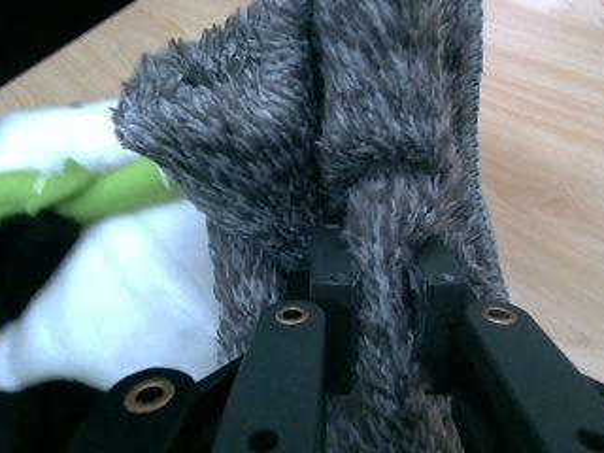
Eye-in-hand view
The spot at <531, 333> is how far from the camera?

Approximately 0.064 m.

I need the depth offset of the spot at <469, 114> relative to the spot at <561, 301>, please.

Approximately -0.070 m.

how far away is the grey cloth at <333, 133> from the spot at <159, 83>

Approximately 0.043 m.

